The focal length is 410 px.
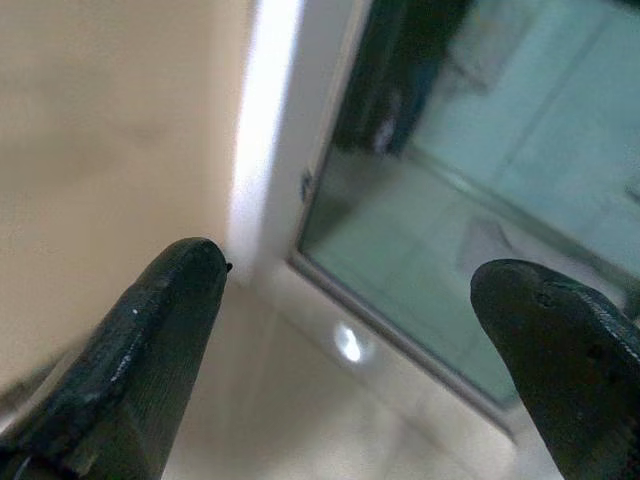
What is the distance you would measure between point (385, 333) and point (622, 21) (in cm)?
81.8

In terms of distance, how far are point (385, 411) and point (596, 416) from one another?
910 millimetres

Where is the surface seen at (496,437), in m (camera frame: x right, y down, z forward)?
(0.404, 0.460, 0.908)

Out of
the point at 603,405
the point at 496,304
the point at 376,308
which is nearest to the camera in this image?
the point at 603,405

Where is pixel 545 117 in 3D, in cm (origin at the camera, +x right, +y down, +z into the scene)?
(51.6, -26.6, 91.1)

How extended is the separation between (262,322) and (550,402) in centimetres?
90.7

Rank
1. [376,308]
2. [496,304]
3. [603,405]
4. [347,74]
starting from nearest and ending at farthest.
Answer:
[603,405] → [496,304] → [347,74] → [376,308]

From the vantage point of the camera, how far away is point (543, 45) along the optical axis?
33.41 inches

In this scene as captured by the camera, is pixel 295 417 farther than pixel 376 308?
No

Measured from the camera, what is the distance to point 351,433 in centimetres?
86.1

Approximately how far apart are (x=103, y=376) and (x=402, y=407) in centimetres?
94.9

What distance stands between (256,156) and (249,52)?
20.0 cm

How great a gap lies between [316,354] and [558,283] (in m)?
0.902

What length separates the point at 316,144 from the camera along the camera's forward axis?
92.0cm

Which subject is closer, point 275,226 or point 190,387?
point 190,387

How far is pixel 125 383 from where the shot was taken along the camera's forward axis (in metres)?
0.057

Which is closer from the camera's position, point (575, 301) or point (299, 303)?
point (575, 301)

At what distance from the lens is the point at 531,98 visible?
0.902 metres

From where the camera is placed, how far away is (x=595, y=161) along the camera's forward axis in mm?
909

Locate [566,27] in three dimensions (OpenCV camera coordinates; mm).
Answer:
(511, -426, 824)

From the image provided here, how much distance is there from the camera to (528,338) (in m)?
0.080

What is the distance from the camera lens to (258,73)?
0.684 metres

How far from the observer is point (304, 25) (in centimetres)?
62.4
